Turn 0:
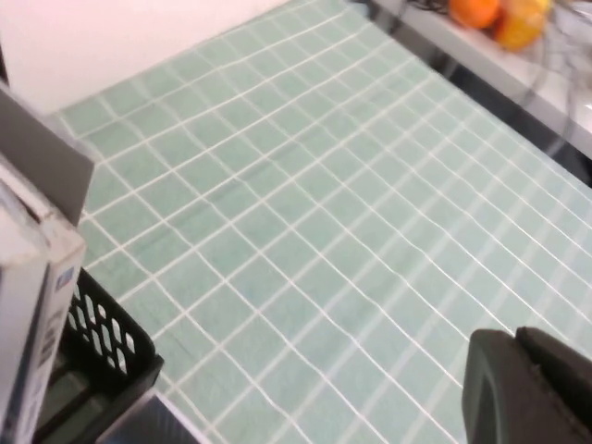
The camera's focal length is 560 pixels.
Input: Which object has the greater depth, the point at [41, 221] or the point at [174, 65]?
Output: The point at [174, 65]
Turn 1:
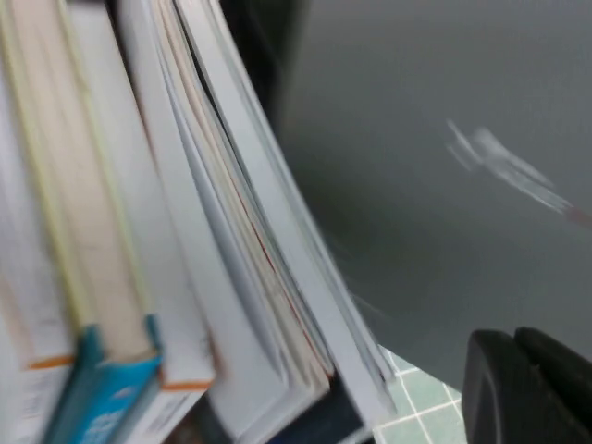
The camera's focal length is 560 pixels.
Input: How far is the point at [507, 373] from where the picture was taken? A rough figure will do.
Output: 0.09 m
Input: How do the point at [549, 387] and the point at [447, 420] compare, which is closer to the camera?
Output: The point at [549, 387]
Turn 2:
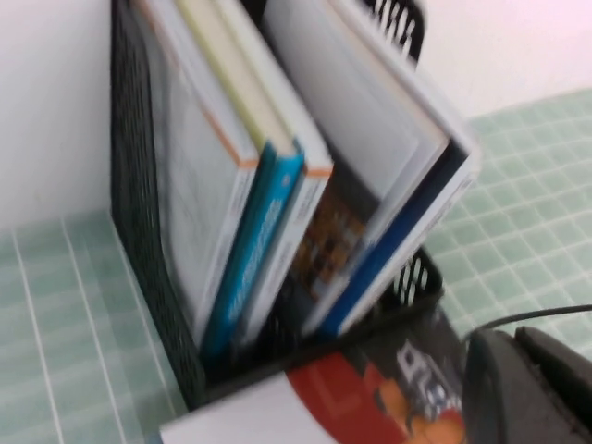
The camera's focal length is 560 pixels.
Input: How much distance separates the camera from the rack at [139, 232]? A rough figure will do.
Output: 0.55 m
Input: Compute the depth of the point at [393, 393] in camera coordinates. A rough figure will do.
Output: 0.52 m
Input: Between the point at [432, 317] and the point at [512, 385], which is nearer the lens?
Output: The point at [512, 385]
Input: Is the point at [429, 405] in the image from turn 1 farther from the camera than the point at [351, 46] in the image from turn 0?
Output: No
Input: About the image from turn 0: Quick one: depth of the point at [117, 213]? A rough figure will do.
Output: 0.54 m
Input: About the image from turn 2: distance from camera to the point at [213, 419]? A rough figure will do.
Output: 0.47 m
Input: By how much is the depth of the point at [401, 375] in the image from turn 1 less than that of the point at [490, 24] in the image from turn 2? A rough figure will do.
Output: 0.17 m
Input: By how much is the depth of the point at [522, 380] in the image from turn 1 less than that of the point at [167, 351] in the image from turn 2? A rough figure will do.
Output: 0.46 m
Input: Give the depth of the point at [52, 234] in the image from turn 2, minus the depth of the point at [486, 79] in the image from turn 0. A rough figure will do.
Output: -0.36 m
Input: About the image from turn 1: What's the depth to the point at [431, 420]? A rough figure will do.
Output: 0.54 m
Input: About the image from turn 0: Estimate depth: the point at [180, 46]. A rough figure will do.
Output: 0.71 m
